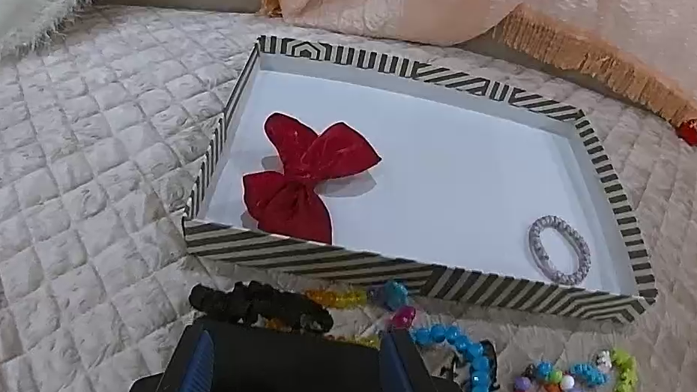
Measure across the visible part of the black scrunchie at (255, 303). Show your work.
Physical size ≈ 7.7 cm
Edges: (189, 297), (329, 313)
Apparent size = √((329 - 189)² + (313 - 297)²) = 141 px
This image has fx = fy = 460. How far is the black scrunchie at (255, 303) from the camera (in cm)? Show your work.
Depth = focal length × physical size / apparent size = 460 × 7.7 / 141 = 25.1 cm
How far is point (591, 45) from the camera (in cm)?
44.9
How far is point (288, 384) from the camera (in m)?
0.21
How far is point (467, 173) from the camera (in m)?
0.35
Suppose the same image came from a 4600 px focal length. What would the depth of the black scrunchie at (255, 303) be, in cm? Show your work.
Depth = focal length × physical size / apparent size = 4600 × 7.7 / 141 = 251.2 cm
